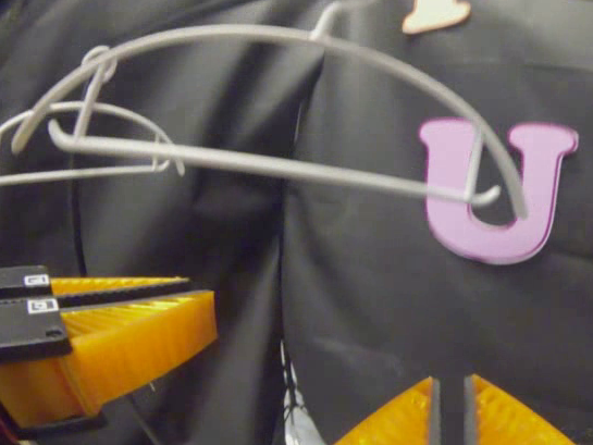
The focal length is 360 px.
At what distance from the camera does the spot at (528, 443) appear? 6.4 cm
Tell me the distance between the camera and the spot at (592, 400). 39.9 cm
How far is it from the spot at (156, 195) over to the spot at (296, 115)? 40.2 cm
What's the depth of the spot at (296, 115) in this frame? 85.0 cm
